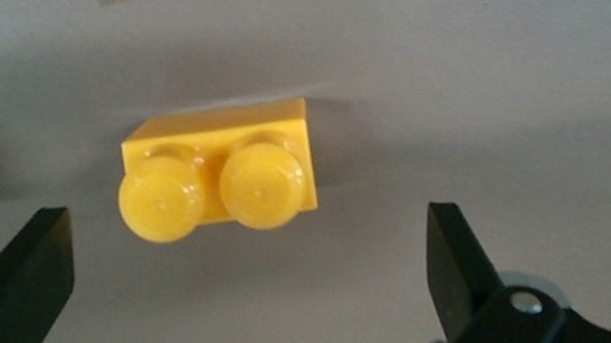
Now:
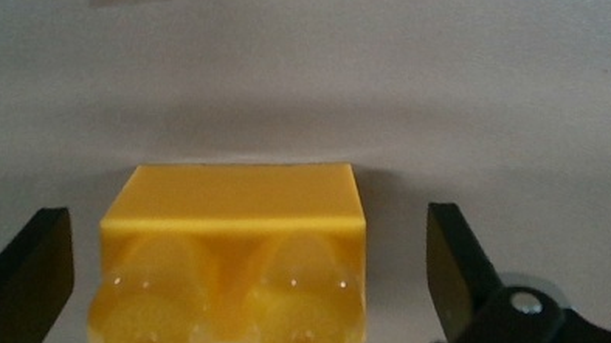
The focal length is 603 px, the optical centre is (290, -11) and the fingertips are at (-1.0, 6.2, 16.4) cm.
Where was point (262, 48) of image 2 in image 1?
[228, 20]
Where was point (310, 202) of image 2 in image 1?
[269, 117]
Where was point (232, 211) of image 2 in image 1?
[213, 128]
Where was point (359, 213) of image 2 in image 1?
[302, 117]
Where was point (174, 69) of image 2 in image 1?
[166, 43]
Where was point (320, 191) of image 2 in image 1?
[276, 111]
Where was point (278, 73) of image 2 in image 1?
[242, 37]
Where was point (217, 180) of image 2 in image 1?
[204, 116]
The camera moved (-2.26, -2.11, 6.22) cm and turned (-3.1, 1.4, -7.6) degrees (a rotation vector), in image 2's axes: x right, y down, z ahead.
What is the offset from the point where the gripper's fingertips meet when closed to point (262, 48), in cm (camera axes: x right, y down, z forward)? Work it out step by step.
Same point in image 1: (228, 20)
Lens distortion: small
Without the rotation = (228, 20) rotated by (3.1, -1.4, 7.6) degrees = (212, -22)
Shift in y = -22 - 48 = -70 px
Pixels from centre = -22 - (-11) = -11 px
Depth = (focal length * move down - pixels from centre * move ahead) / shift = (603 * (-2.11) - (-11) * 6.22) / (-70) = (-1272.33 - (-68.42)) / (-70) = -1203.91 / (-70) = 17.2 cm
Right of the camera = (x - centre x) * depth / focal length = (262 - 290) * 17.2 / 603 = -0.8 cm
Down from the camera = (y - centre y) * depth / focal length = (48 - (-11)) * 17.2 / 603 = 1.7 cm
From the fingertips = (right, down, depth) - fingertips = (-0.8, 1.7, 17.2) - (-1.0, 6.2, 16.4) = (0.2, -4.5, 0.8) cm
Between the fingers? no
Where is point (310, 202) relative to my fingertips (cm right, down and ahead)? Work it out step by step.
Same point in image 1: (269, 117)
Lens distortion: small
Without the rotation = (269, 117) rotated by (3.1, -1.4, 7.6) degrees = (240, 79)
Shift in y = 79 - 202 = -123 px
Pixels from centre = 79 - (-11) = 90 px
Depth = (focal length * move down - pixels from centre * move ahead) / shift = (603 * (-2.11) - 90 * 6.22) / (-123) = (-1272.33 - 559.8) / (-123) = -1832.13 / (-123) = 14.9 cm
Right of the camera = (x - centre x) * depth / focal length = (310 - 290) * 14.9 / 603 = 0.5 cm
Down from the camera = (y - centre y) * depth / focal length = (202 - (-11)) * 14.9 / 603 = 5.3 cm
From the fingertips = (right, down, depth) - fingertips = (0.5, 5.3, 14.9) - (-1.0, 6.2, 16.4) = (1.5, -0.9, -1.5) cm
Between the fingers? maybe
